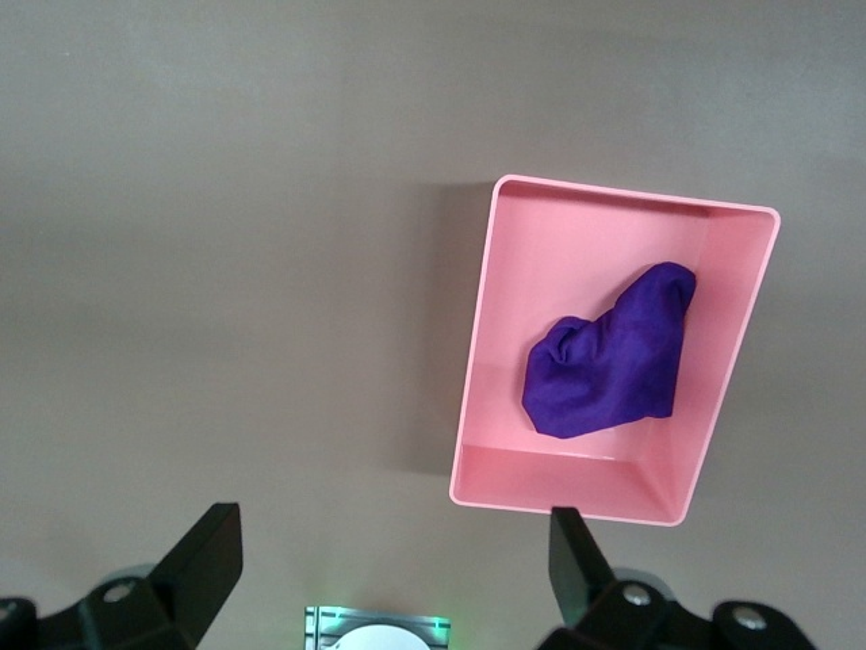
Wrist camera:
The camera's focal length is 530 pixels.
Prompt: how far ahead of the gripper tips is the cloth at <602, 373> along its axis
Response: Estimated 0.372 m.

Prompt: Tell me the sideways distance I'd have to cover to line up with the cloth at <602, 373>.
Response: About 0.186 m to the right, I think.

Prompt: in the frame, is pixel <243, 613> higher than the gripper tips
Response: No.

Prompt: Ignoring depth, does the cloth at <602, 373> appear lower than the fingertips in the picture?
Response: No.

